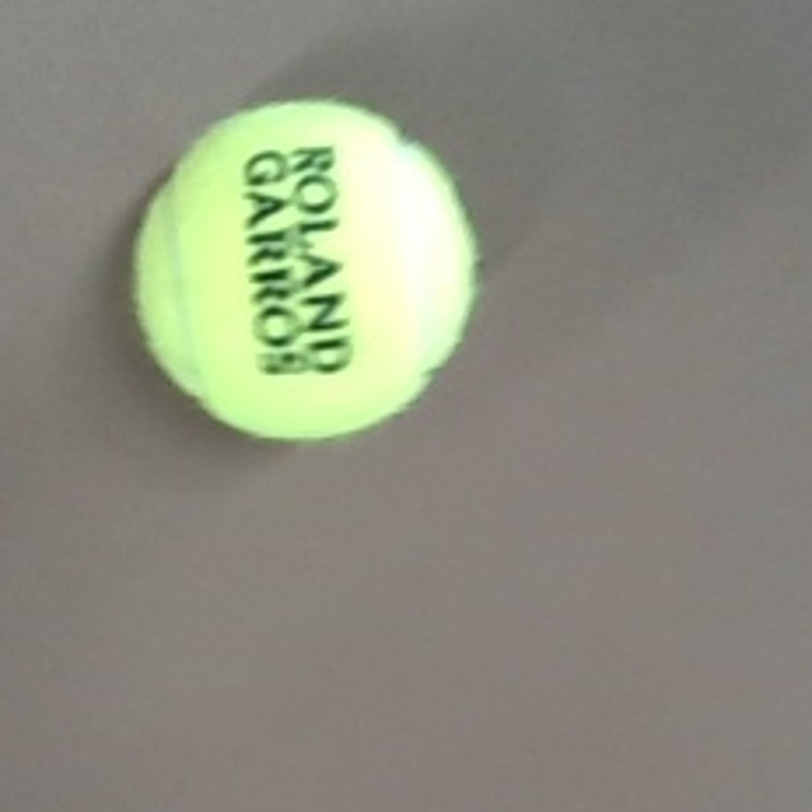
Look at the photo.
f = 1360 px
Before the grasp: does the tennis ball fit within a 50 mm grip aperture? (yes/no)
No
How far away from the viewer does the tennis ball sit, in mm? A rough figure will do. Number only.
252
